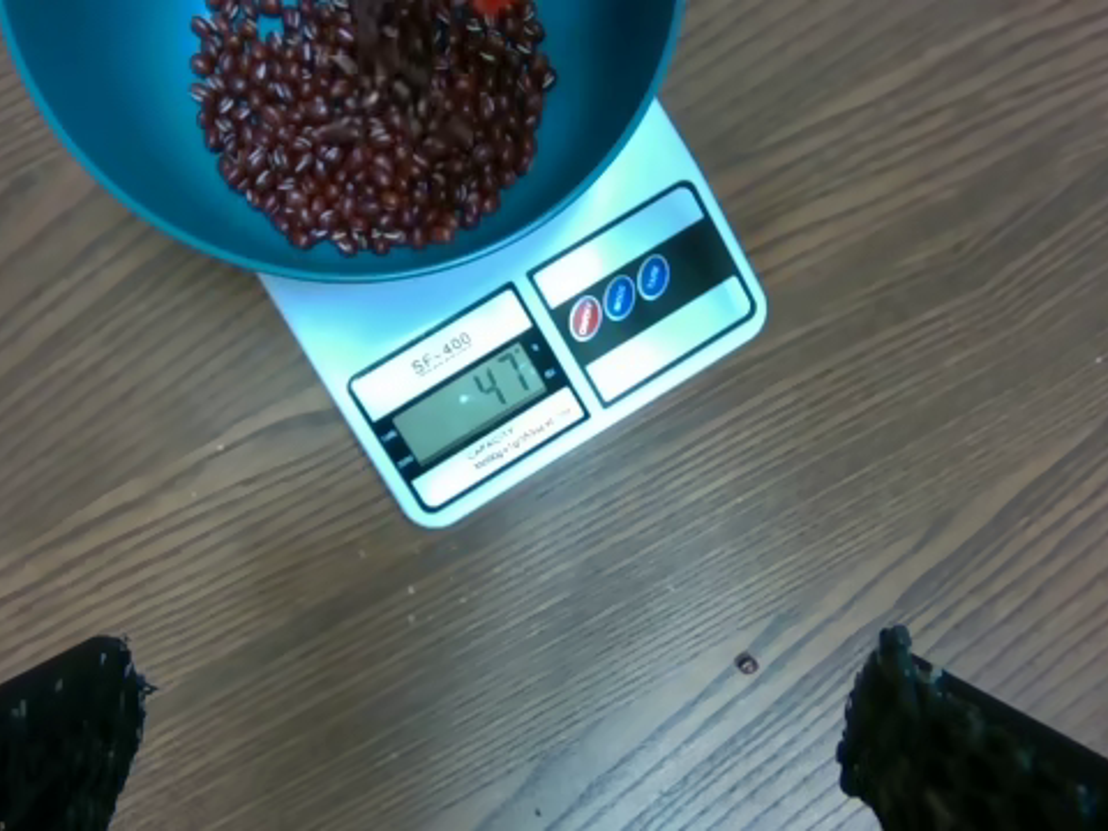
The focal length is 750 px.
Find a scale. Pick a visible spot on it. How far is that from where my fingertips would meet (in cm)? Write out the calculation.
Where the fingertips would meet: at (500, 682), depth ≈ 9.5 cm
Scale: at (488, 358), depth ≈ 26.3 cm
Ahead = object depth - fingertip depth = 26.3 - 9.5 = 16.8 cm
Right of the fingertips ≈ -0.6 cm
Down from the fingertips ≈ -5.4 cm
Total distance = √(ahead² + right² + down²) = √(16.8² + (-0.6)² + (-5.4)²) = 17.7 cm
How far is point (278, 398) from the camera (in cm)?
27.7
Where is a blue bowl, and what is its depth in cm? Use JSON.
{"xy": [102, 49], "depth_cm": 20.6}
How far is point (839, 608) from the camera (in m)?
0.290
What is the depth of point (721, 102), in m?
0.289
